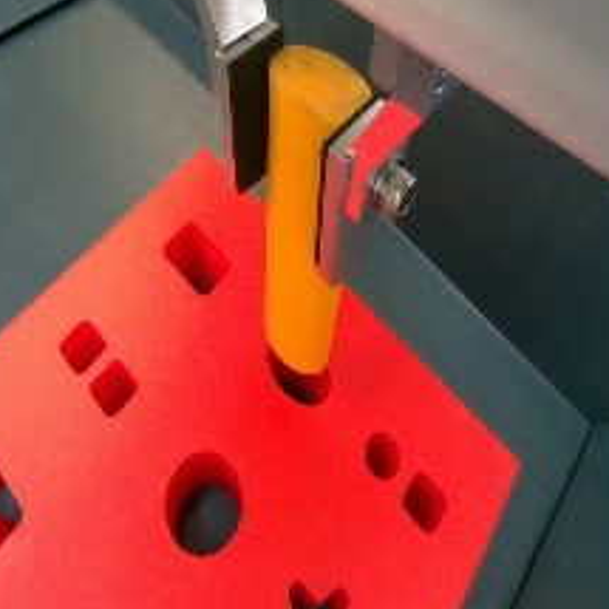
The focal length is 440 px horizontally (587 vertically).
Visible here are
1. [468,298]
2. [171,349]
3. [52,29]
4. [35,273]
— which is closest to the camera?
[171,349]

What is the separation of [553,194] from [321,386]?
0.161 meters

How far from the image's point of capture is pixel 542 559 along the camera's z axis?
258 millimetres

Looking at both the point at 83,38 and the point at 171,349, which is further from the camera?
the point at 83,38

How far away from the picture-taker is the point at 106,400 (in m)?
0.228

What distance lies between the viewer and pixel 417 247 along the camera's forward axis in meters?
0.340

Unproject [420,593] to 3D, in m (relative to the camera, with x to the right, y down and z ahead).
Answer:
(0.052, 0.097, 0.202)

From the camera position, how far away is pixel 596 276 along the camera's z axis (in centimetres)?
26.8

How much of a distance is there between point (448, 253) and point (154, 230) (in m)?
0.205

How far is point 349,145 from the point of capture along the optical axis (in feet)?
0.361

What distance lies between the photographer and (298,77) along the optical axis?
5.03 inches

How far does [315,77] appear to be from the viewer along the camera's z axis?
12.9 centimetres

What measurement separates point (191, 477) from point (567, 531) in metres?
0.213

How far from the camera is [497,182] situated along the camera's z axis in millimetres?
287

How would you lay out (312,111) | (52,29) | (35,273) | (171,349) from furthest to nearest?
(52,29) > (35,273) > (171,349) > (312,111)

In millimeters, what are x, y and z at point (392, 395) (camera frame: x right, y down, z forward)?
(46, 36, 237)

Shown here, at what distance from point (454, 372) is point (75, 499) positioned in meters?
0.235

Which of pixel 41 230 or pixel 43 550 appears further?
pixel 41 230

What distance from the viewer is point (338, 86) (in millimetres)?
128

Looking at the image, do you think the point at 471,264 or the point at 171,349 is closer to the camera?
the point at 171,349

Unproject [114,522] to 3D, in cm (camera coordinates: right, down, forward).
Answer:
(-8.5, 7.3, 19.3)

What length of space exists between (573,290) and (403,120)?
8.83 inches

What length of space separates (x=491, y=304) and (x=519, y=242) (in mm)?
42
